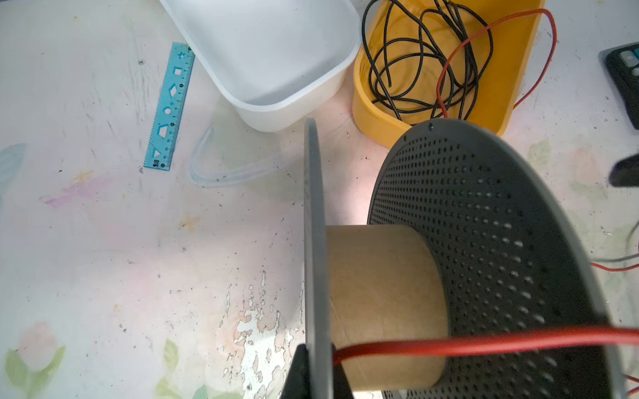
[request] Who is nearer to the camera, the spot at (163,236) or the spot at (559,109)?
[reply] spot at (163,236)
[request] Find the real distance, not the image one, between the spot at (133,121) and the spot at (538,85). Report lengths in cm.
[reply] 53
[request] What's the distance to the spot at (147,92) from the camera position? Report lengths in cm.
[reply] 30
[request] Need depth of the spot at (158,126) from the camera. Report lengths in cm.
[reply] 29
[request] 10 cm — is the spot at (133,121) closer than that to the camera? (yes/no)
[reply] no
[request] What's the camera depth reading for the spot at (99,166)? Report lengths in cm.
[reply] 27
